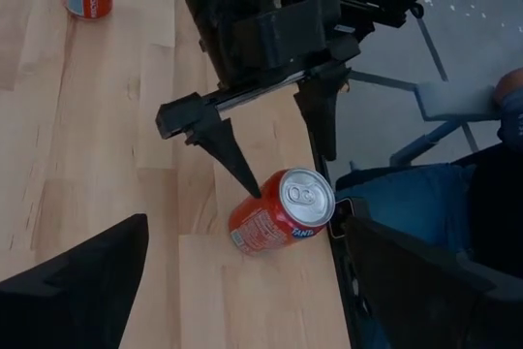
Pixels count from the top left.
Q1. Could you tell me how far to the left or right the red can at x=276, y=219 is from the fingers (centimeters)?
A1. right 3.2 cm

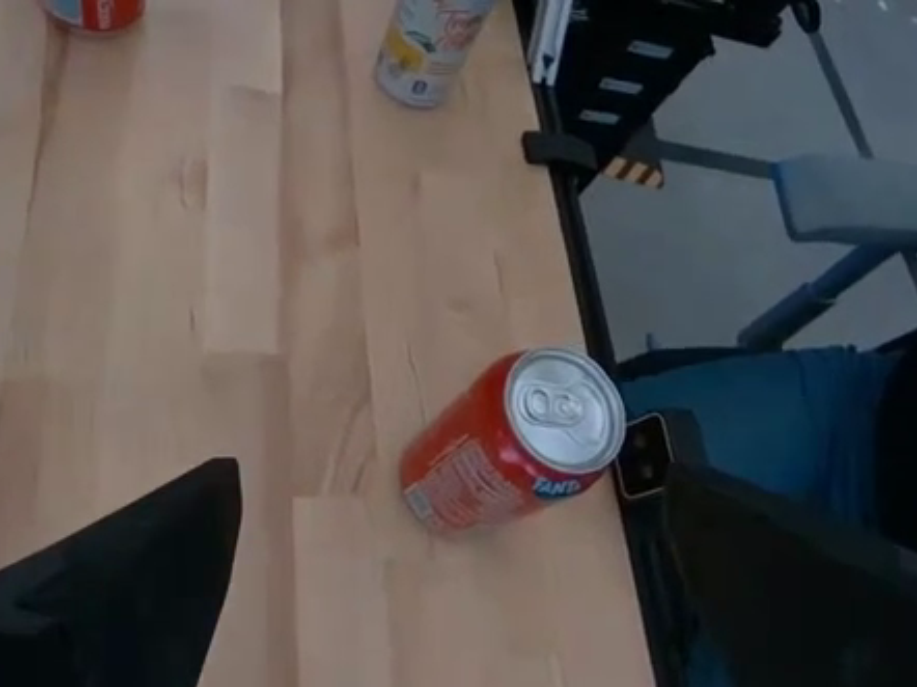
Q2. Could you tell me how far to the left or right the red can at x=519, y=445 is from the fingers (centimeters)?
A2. right 3.3 cm

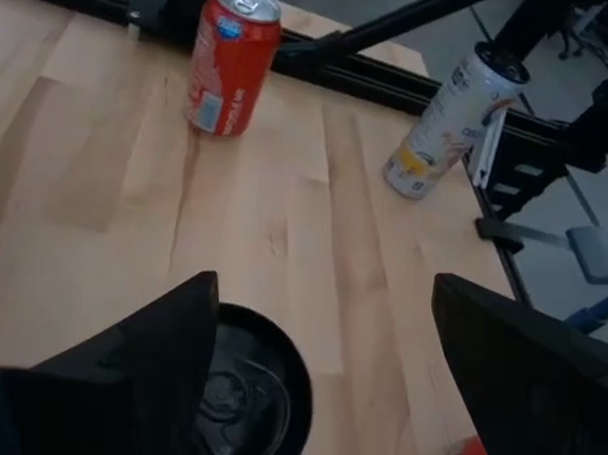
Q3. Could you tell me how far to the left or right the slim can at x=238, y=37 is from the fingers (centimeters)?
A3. left 5.5 cm

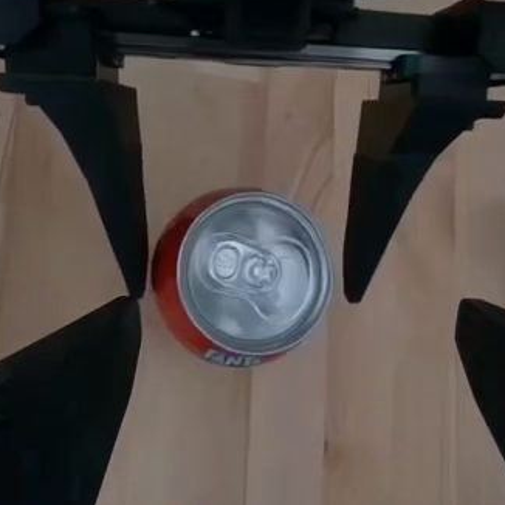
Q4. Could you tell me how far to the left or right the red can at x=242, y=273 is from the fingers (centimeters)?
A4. left 1.8 cm

